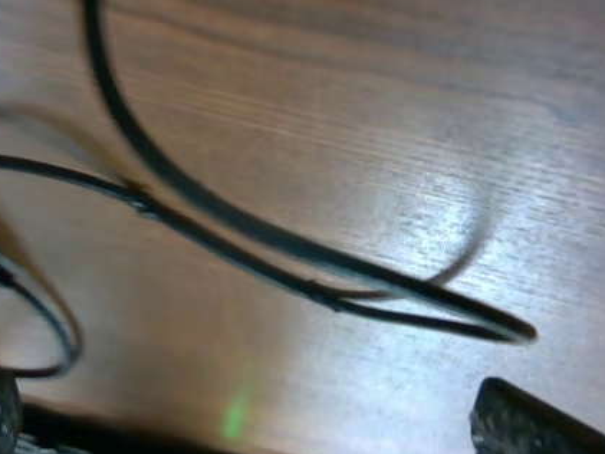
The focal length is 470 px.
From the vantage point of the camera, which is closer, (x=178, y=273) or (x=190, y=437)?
(x=178, y=273)

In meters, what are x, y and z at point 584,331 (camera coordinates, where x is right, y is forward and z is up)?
(0.120, 0.214, -0.045)

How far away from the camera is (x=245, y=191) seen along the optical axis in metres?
0.19

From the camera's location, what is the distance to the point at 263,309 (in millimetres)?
233

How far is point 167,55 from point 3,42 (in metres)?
0.06

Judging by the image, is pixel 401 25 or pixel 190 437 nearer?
pixel 401 25

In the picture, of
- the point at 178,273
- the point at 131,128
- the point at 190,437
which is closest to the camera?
the point at 131,128

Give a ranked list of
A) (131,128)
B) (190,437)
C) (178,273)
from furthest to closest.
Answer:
1. (190,437)
2. (178,273)
3. (131,128)

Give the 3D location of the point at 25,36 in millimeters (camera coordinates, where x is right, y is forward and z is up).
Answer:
(-99, 156, 68)

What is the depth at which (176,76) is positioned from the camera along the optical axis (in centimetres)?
16.0

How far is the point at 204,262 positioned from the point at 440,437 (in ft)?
0.60

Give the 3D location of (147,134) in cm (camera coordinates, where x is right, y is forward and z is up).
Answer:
(-6.0, 17.5, 3.6)

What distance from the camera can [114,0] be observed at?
5.71 inches

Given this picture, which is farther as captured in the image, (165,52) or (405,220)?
(405,220)

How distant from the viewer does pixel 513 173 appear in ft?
0.55

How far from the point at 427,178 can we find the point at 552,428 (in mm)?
109

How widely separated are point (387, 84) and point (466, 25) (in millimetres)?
27

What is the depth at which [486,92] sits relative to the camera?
15.2 cm

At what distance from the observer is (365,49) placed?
0.484ft

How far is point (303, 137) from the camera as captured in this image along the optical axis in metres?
0.17

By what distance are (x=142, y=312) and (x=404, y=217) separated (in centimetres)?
15.0

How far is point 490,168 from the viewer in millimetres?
169
